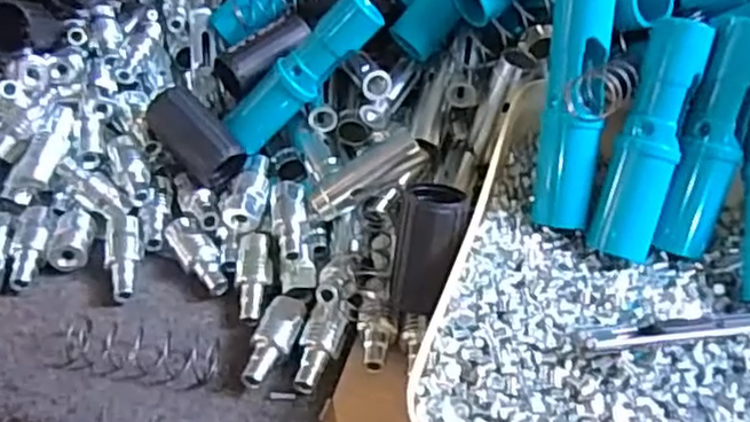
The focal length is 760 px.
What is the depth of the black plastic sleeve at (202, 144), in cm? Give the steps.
Opposite edges: (156, 96), (232, 178)
True size ≈ 6.9 cm
Apparent size = √((232 − 156)² + (178 − 96)²) = 112 px
Depth = focal length × true size / apparent size = 760 × 6.9 / 112 = 46.8 cm
